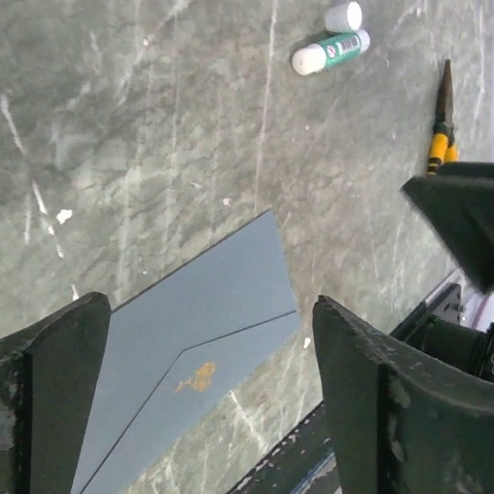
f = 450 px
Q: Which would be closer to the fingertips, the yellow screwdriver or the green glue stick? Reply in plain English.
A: It's the green glue stick that's closer.
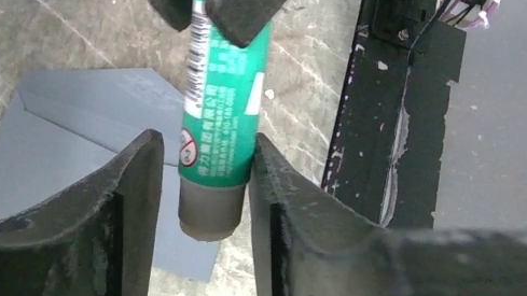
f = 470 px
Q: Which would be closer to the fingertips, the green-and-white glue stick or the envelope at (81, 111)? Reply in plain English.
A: It's the green-and-white glue stick that's closer.
